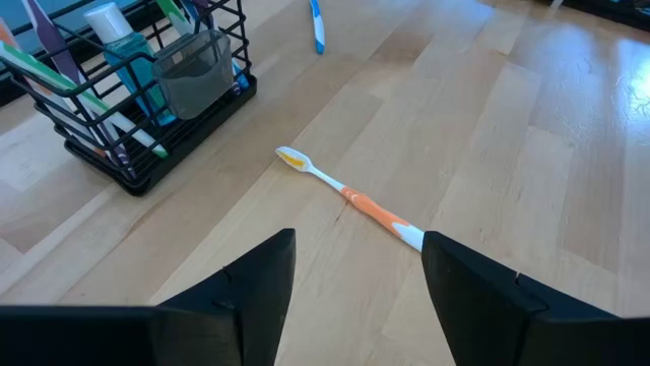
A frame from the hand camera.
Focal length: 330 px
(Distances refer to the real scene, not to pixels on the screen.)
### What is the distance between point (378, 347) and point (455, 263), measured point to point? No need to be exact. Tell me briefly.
About 16 centimeters, straight-line.

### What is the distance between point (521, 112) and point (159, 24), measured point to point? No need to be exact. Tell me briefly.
About 43 centimeters, straight-line.

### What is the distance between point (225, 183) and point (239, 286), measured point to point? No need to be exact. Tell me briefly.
About 22 centimeters, straight-line.

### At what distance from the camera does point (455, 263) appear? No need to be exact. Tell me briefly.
About 8 centimeters.

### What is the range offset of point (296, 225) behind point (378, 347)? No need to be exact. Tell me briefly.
About 4 centimeters.

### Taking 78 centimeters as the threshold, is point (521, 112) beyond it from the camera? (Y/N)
N

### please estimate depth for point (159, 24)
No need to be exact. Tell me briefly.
39 centimeters, roughly.

